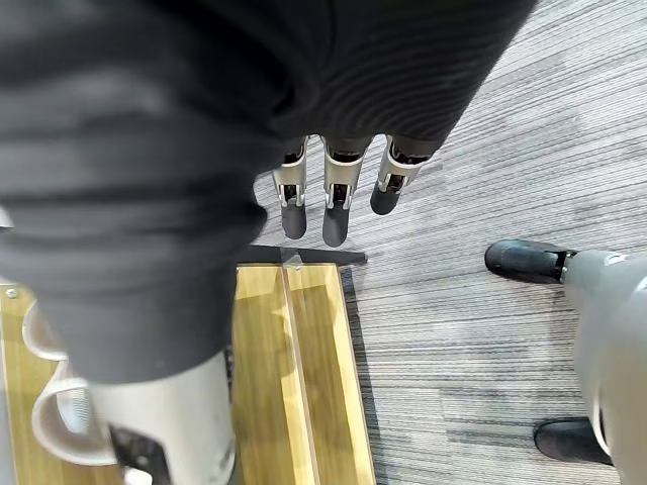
> What's the range from the camera to the spot at pixel x=22, y=292?
35.5 cm.
> how far between the spot at pixel x=22, y=292 and the spot at pixel x=503, y=215
70.0 cm.
> Tell me the distance from the viewpoint to the spot at pixel x=568, y=119.
47.7 cm.
> Ranking the spot at pixel x=503, y=215 and the spot at pixel x=172, y=168 by distance from the camera, which comes out farther?
The spot at pixel x=503, y=215.
> Quick one: depth of the spot at pixel x=583, y=31?
46.6 cm.
> Tell me the distance between the spot at pixel x=583, y=31 and the spot at pixel x=604, y=163.
21.5 cm.
> Camera-to-spot at pixel x=604, y=163 range?
45.6 cm.
> The spot at pixel x=538, y=325 and the spot at pixel x=172, y=168: distance?
61.4 cm.
